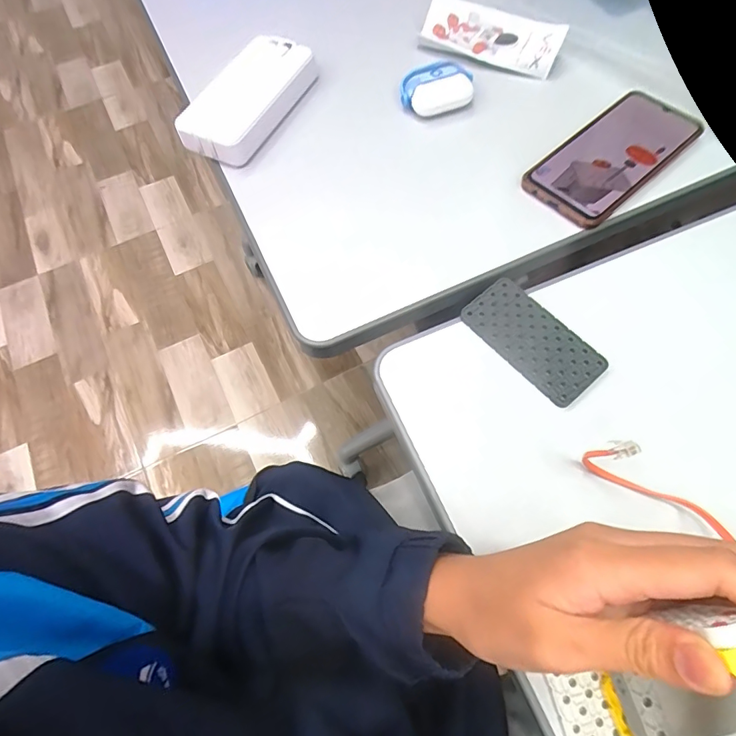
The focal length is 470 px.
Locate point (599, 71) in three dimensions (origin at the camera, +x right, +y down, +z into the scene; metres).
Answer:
(0.229, -0.294, 0.460)

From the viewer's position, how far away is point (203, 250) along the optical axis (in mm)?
1162

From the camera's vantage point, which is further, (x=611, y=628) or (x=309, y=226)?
(x=309, y=226)

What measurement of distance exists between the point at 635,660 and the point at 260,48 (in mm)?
529

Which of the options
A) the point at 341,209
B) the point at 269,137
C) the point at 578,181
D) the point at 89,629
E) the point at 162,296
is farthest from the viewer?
the point at 162,296

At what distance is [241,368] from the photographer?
102.1cm

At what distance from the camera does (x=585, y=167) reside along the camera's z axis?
0.392 metres

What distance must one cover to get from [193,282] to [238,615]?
0.973 metres

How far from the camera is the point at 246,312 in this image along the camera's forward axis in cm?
106.6

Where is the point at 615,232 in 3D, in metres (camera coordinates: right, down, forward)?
(0.210, -0.115, 0.396)

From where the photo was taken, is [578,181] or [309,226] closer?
[578,181]

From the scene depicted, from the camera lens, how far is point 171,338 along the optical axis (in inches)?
41.93

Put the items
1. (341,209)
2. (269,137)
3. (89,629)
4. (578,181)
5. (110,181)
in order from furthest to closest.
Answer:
(110,181) → (341,209) → (269,137) → (578,181) → (89,629)

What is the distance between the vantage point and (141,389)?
1029 millimetres

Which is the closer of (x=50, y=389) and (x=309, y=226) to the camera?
(x=309, y=226)

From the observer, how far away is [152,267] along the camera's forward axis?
1151 millimetres

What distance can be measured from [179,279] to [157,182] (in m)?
0.342

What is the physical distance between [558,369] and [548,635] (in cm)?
19.0

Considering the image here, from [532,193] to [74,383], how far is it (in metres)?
1.042

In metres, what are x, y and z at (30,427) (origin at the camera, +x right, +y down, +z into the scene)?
(-0.738, 0.130, 1.018)

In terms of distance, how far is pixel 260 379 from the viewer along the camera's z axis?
3.329ft

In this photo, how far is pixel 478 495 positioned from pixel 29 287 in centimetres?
120.1

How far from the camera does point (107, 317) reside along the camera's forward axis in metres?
1.100
